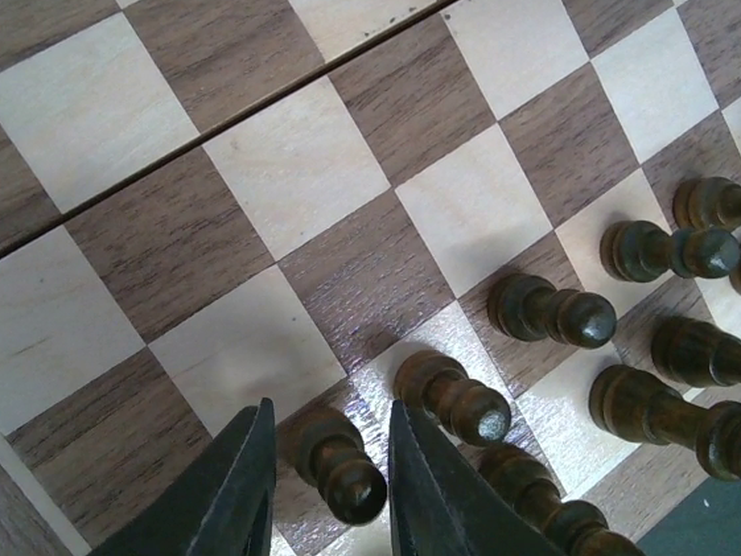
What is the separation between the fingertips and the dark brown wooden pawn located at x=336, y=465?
0.2 in
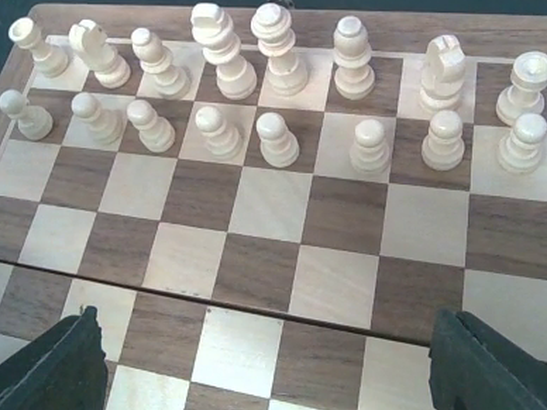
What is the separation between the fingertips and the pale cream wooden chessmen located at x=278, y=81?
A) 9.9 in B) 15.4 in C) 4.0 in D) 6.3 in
D) 6.3 in
